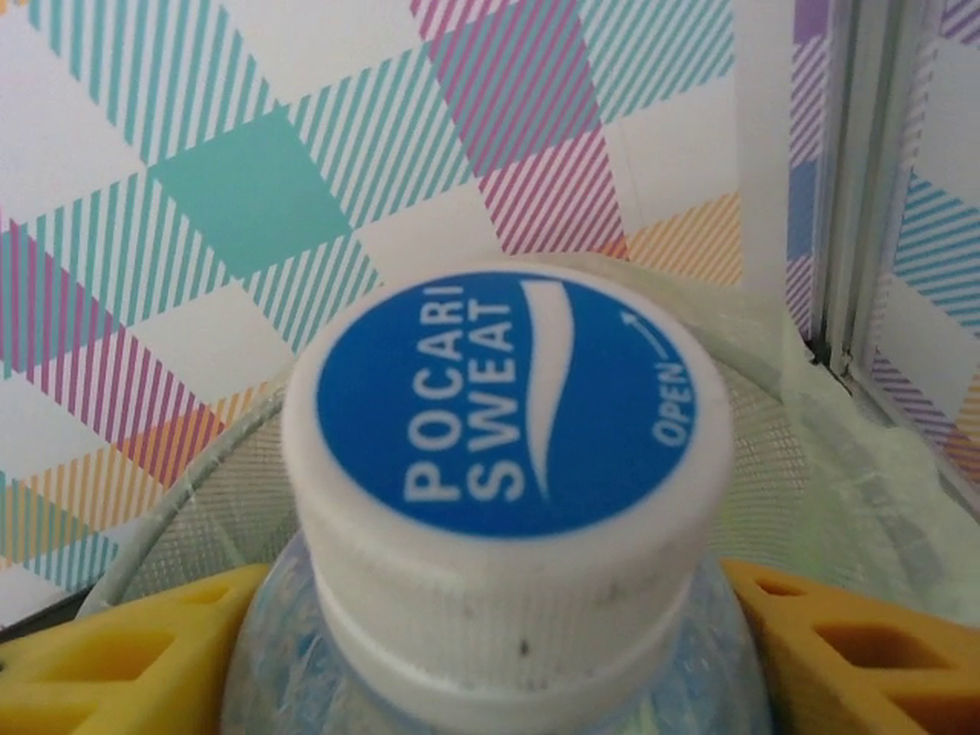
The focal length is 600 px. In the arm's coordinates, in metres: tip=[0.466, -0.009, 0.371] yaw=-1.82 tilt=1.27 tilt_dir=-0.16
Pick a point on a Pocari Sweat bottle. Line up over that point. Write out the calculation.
Pocari Sweat bottle: pixel (506, 405)
Spot straight below the gripper: (492, 596)
Gap right in the picture ≈ 0.016 m
Gap up in the picture ≈ -0.004 m
Picture right, in the arm's axes = (cos(yaw), sin(yaw)) = (cos(-1.82), sin(-1.82)) = (-0.247, -0.969)
Picture up, in the arm's axes = (-sin(yaw), cos(yaw)) = (0.969, -0.247)
Move = gap right × picture right + gap up × picture up = 0.016 × (-0.247, -0.969) + (-0.004) × (0.969, -0.247) = (-0.008, -0.015) m
Goal = tip + move = (0.466, -0.009) + (-0.008, -0.015) = (0.458, -0.024) m
Distance to move = √((-0.008)² + (-0.015)²) = 0.017 m
Already lined up (within 0.02 m)? 0.017 < 0.02, so yes
